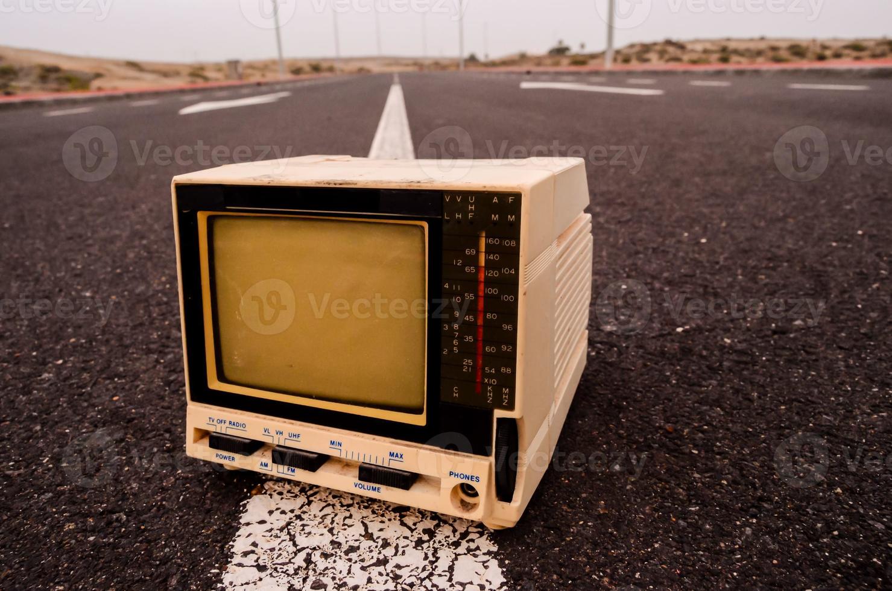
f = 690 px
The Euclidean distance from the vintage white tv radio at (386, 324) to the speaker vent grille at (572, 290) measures four inches.
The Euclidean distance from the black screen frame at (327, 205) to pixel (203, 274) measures three inches.
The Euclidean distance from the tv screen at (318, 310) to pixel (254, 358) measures two inches.
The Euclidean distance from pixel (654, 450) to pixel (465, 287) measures six inches.
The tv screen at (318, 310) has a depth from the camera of thirteen inches.
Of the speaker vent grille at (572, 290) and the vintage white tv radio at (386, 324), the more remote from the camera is the speaker vent grille.
